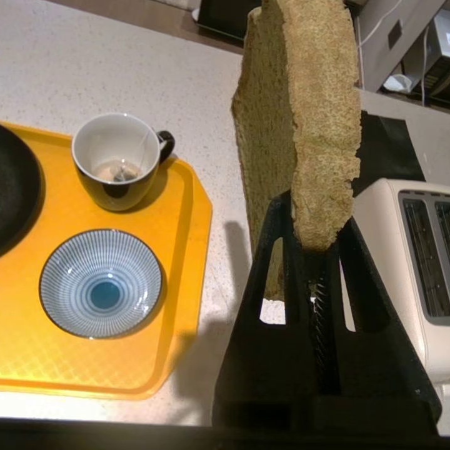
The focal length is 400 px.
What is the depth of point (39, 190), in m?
0.45
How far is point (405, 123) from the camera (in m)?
0.69
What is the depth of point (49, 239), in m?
0.45
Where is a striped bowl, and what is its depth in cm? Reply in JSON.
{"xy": [100, 275], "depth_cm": 43.3}
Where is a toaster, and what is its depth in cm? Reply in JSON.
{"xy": [414, 214], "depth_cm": 41.9}
